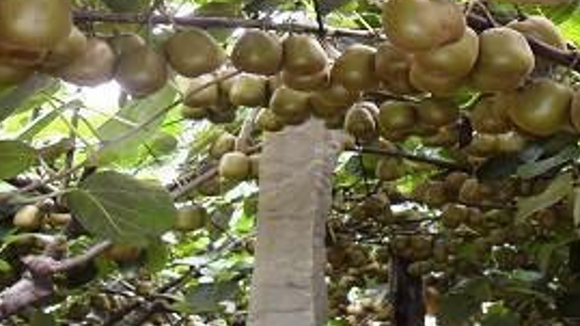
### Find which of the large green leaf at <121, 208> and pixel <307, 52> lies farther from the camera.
the large green leaf at <121, 208>

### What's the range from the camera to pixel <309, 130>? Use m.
around 1.499 meters

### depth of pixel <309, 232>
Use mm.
around 1414 millimeters

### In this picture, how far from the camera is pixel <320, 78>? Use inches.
around 52.8 inches

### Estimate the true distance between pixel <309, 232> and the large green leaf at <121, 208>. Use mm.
around 200 millimeters

